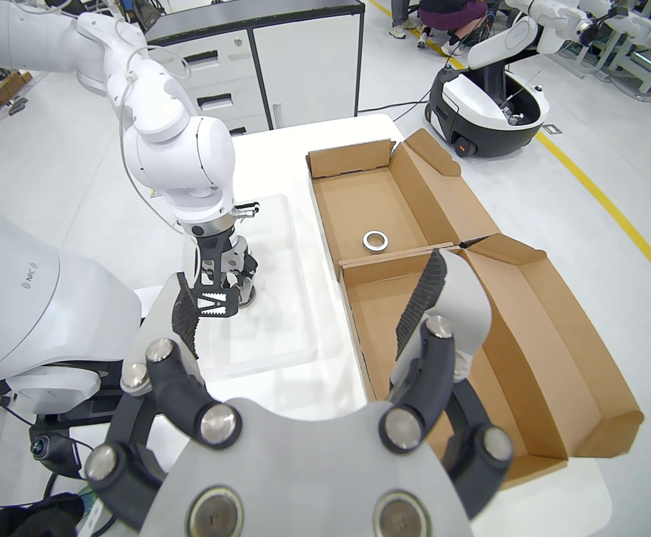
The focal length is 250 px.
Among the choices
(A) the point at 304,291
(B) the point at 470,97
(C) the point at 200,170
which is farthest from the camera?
(B) the point at 470,97

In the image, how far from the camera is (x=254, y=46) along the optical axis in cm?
78.8

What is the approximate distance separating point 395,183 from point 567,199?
1.576 m

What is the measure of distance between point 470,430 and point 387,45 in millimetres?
3703

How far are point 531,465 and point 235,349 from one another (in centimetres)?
44.5

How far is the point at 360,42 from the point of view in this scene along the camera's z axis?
32.10 inches

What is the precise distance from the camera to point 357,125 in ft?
2.417

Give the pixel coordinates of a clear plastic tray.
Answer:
(284, 304)

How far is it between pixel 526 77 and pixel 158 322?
3.511 meters

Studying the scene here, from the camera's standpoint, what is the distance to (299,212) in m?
0.568

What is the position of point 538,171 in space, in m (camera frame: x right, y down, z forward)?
(1.492, -0.578, 1.511)

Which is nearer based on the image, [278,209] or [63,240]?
[278,209]

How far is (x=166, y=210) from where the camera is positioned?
1.543 meters

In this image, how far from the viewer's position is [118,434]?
0.066m

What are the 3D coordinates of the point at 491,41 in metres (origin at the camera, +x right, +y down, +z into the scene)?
(1.035, -1.252, 1.282)

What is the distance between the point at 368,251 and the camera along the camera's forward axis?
492 millimetres

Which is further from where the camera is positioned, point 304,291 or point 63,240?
point 63,240

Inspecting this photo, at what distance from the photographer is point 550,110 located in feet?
6.098
